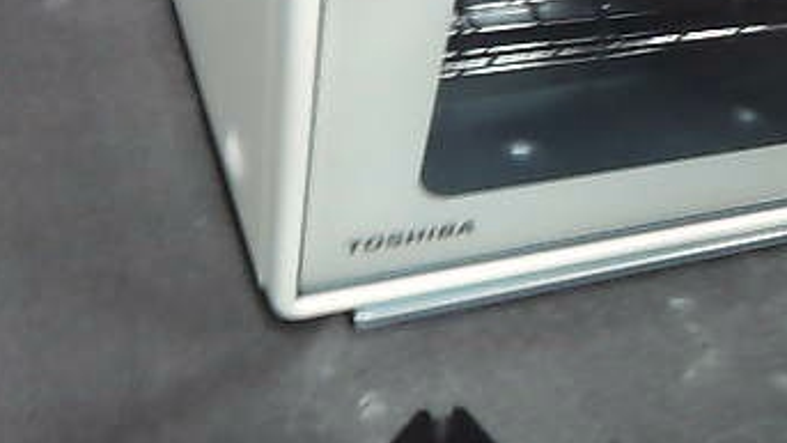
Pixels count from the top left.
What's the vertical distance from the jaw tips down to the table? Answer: To bring its tips level with the table, the hand must descend 18.5 cm.
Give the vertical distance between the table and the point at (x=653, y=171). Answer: Relative to the table, the height of the point at (x=653, y=171) is 6.5 cm.
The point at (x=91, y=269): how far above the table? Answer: Measured up from the table, the point at (x=91, y=269) is at 0.0 cm.
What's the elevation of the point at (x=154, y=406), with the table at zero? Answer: Relative to the table, the height of the point at (x=154, y=406) is 0.0 cm.
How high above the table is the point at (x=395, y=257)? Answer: The point at (x=395, y=257) is 4.4 cm above the table.
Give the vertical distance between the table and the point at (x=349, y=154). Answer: Measured up from the table, the point at (x=349, y=154) is at 9.6 cm.
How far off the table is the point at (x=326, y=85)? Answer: Relative to the table, the height of the point at (x=326, y=85) is 12.4 cm.
